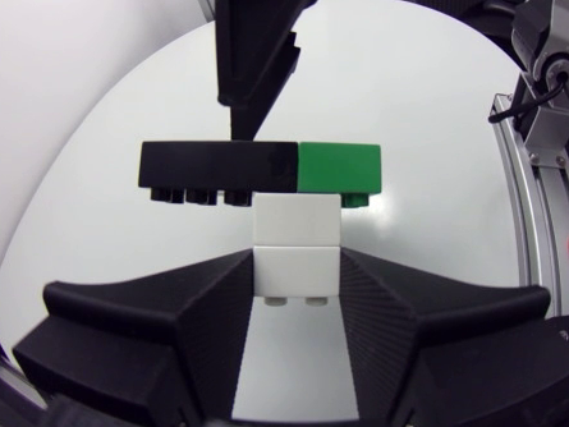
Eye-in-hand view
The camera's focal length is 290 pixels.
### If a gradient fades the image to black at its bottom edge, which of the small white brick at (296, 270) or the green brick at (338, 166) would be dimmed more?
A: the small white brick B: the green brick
A

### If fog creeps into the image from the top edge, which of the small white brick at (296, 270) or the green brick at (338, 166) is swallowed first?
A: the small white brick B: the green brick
B

